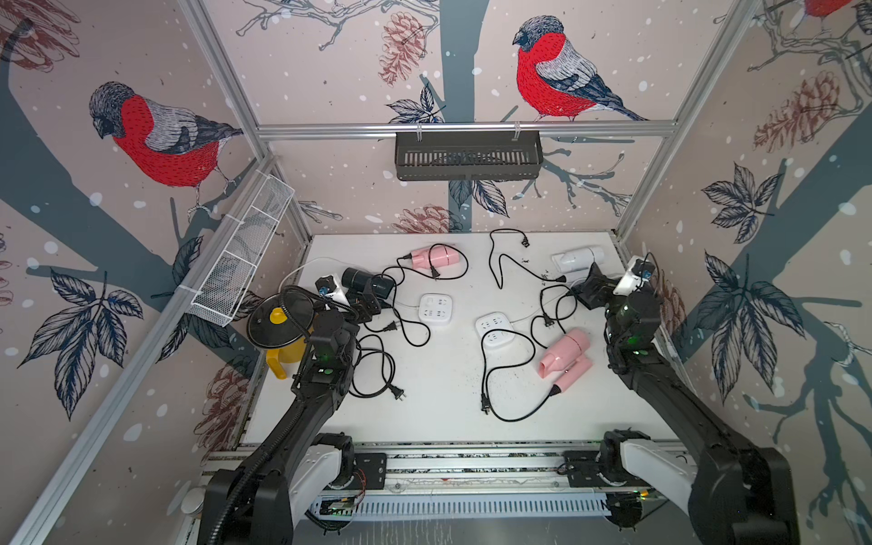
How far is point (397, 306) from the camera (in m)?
1.023
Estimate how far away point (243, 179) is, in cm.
91.9
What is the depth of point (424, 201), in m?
1.178
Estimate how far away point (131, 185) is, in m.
0.601
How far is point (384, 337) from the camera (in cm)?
96.8
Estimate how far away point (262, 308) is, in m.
0.929
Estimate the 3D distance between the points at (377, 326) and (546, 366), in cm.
49.1
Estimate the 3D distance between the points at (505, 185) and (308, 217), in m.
0.721
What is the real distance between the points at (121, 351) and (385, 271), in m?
0.624
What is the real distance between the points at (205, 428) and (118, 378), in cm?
30.9
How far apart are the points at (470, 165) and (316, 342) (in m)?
0.726
